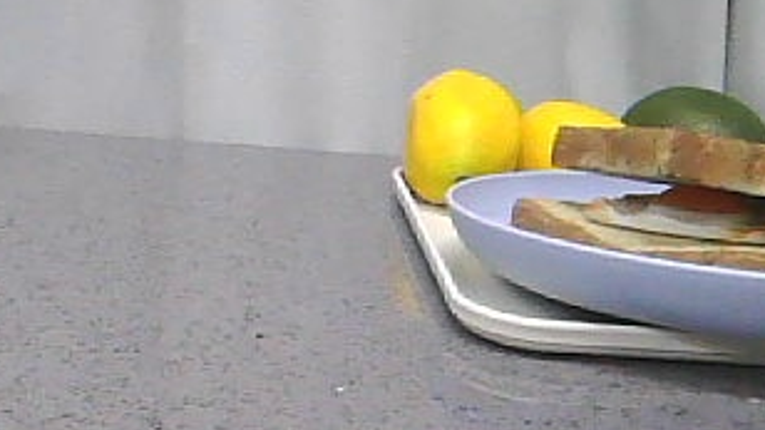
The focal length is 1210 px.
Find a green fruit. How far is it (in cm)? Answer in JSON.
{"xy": [694, 108], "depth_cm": 64.2}
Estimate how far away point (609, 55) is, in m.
0.76
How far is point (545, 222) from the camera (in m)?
0.53
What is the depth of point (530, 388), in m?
0.43
